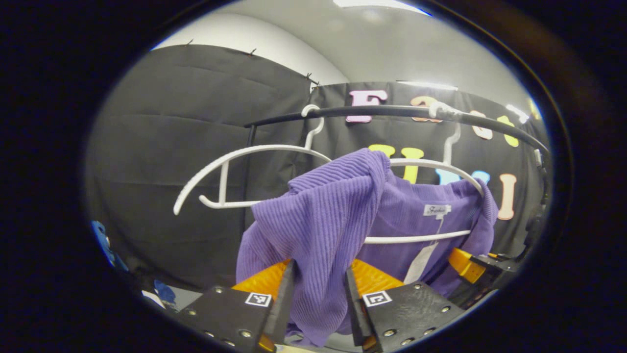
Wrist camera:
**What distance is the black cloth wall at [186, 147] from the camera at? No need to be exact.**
Roughly 63 centimeters from the viewpoint.

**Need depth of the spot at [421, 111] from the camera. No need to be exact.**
Approximately 16 centimeters.

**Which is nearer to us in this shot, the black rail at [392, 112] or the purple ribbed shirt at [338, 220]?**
That would be the purple ribbed shirt.

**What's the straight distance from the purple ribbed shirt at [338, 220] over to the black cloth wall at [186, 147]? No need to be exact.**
roughly 92 centimeters

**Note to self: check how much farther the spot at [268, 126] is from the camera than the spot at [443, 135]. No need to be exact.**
Approximately 40 centimeters.

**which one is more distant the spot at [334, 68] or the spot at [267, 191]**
Probably the spot at [334, 68].

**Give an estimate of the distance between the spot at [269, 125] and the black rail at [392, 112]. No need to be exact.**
My estimate is 102 centimeters.

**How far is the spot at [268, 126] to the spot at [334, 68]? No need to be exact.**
approx 256 centimeters

